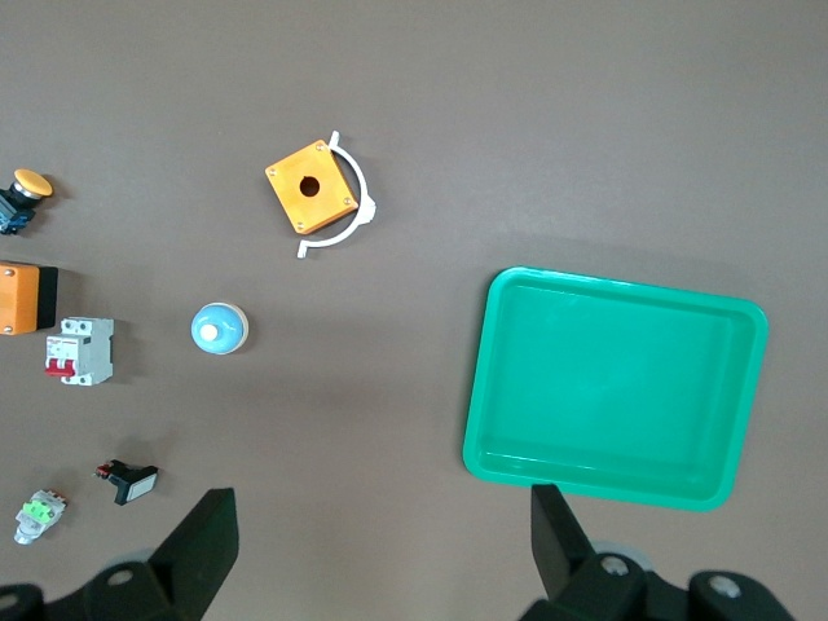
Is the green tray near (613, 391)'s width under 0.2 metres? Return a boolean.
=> false
